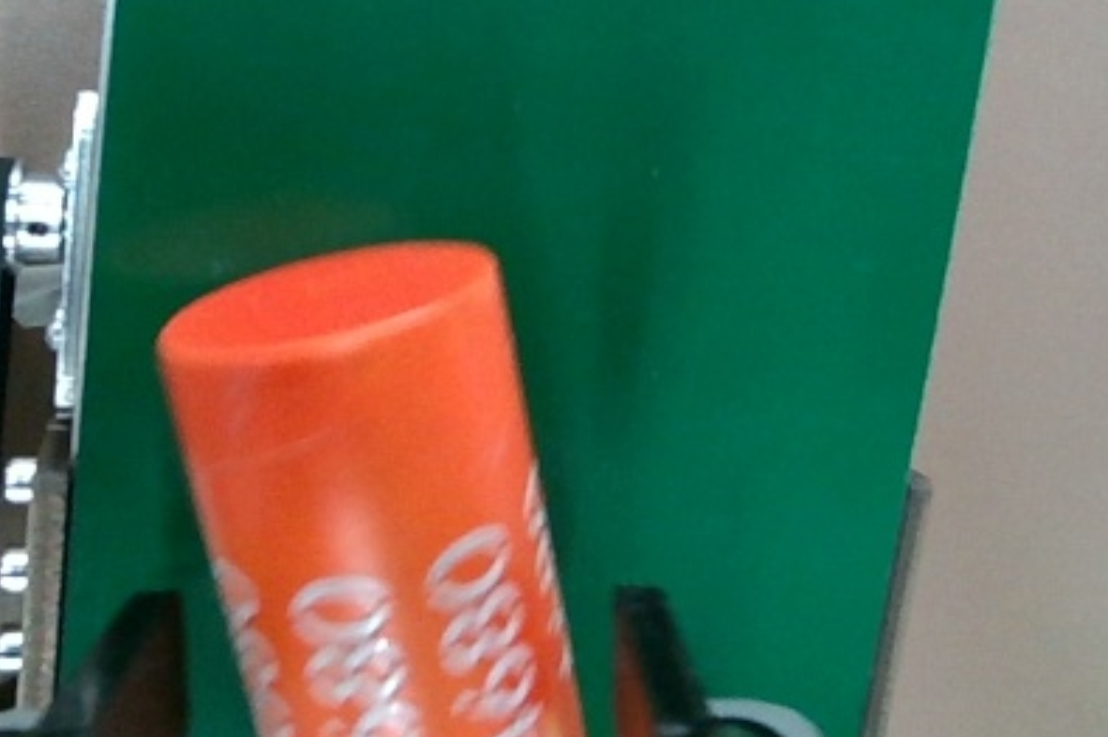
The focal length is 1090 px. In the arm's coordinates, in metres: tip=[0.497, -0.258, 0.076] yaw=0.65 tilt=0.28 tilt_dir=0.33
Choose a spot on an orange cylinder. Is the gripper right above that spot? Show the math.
Orange cylinder: pixel (378, 566)
Where the gripper would land: (401, 640)
Error right in the picture ≈ -0.008 m
Error up in the picture ≈ 0.029 m
Picture right, in the arm's axes = (cos(yaw), sin(yaw)) = (cos(0.65), sin(0.65)) = (0.796, 0.605)
Picture up, in the arm's axes = (-sin(yaw), cos(yaw)) = (-0.605, 0.796)
Move = error right × picture right + error up × picture up = -0.008 × (0.796, 0.605) + 0.029 × (-0.605, 0.796) = (-0.024, 0.018) m
Target = tip + move = (0.497, -0.258) + (-0.024, 0.018) = (0.473, -0.240) m
Length of the move = √((-0.024)² + 0.018²) = 0.030 m
Lined up (within 0.02 m)? 0.030 ≥ 0.02, so no
